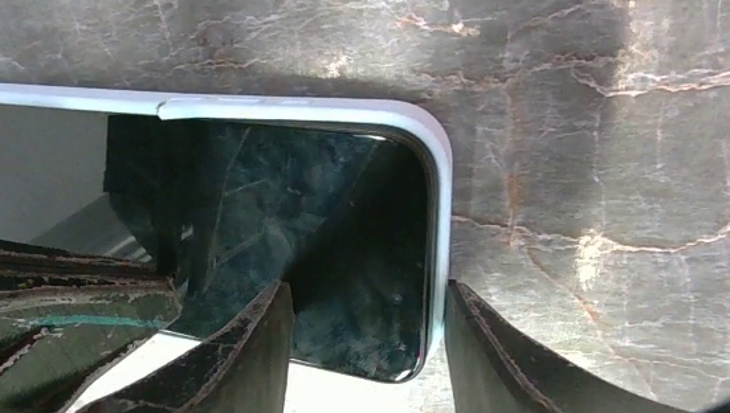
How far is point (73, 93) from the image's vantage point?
0.517 ft

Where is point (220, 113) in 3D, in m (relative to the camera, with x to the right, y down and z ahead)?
(-0.034, -0.022, 0.138)

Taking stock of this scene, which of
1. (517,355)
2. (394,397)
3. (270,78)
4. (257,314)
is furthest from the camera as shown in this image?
(394,397)

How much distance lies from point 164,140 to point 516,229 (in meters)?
0.092

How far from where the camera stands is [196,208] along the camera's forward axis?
0.152 m

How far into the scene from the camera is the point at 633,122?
12.7 cm

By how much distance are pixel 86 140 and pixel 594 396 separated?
0.139 meters

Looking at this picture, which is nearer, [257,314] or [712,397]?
[257,314]

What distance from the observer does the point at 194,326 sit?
171mm

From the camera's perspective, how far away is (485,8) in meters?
0.125

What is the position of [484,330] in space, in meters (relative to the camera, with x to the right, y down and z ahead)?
(0.023, 0.024, 0.107)

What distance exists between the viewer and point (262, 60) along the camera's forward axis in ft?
0.469

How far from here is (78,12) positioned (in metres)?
0.150

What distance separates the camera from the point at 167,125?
14.4 cm

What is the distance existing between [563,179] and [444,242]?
3.2 centimetres

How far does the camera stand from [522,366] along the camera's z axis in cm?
8.9

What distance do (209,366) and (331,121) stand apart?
6.2cm

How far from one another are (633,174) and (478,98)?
0.040 meters

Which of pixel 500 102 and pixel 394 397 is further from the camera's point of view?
pixel 394 397

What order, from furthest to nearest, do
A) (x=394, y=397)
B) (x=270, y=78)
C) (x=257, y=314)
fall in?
(x=394, y=397), (x=270, y=78), (x=257, y=314)

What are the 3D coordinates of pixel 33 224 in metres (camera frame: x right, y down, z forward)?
(-0.100, 0.006, 0.173)

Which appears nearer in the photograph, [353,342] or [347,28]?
[347,28]
